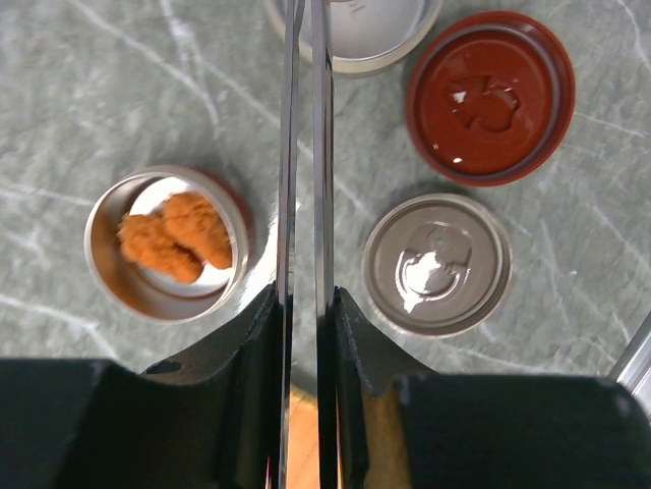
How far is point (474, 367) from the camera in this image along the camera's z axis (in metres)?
0.346

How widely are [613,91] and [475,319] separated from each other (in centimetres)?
19.8

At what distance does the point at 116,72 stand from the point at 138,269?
155 mm

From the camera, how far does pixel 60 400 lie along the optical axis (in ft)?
0.106

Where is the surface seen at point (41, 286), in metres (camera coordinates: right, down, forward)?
(-0.254, 0.036, 0.354)

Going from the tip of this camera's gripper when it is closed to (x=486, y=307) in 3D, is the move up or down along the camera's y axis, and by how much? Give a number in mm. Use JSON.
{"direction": "down", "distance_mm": 31}

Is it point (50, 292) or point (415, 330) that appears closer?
point (415, 330)

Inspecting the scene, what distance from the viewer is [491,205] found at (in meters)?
0.315

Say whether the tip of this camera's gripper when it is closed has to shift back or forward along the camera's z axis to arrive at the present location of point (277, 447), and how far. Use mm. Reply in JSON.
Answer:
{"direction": "back", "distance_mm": 35}

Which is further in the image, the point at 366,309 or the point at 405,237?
the point at 366,309

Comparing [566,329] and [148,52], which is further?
[566,329]

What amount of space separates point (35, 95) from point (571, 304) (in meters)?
0.469

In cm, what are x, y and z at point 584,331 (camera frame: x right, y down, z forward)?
(22.0, 7.1, 33.3)

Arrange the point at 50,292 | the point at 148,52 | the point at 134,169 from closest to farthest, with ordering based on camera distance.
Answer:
the point at 148,52, the point at 134,169, the point at 50,292

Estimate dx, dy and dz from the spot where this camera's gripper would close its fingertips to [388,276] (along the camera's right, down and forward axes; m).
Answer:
(0.058, 0.006, 0.174)

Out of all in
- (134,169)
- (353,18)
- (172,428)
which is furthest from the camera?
(134,169)

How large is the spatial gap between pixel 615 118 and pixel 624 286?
0.440ft

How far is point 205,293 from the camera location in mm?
326

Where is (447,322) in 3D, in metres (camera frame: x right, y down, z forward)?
(0.102, 0.062, 0.329)

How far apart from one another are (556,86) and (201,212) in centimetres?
27.2

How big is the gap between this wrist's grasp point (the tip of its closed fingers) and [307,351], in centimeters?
21.7

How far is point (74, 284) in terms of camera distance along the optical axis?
13.85 inches

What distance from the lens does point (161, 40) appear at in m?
0.300

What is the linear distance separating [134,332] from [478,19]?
14.73 inches

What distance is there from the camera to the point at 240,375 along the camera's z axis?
79mm

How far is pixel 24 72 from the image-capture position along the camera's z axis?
0.312 meters

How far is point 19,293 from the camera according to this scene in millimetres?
357
